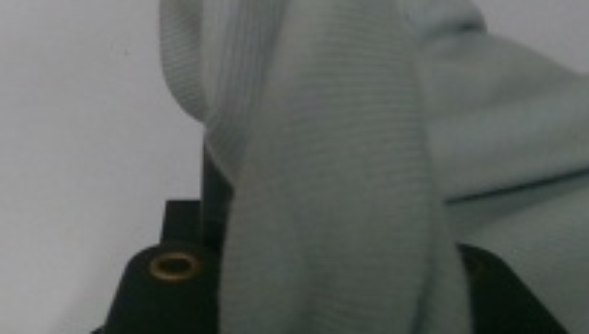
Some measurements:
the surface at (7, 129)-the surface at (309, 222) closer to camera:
The surface at (309, 222)
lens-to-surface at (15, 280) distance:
12.9 inches
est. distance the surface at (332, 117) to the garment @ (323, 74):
0.2 inches
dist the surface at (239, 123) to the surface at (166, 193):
10.0 inches
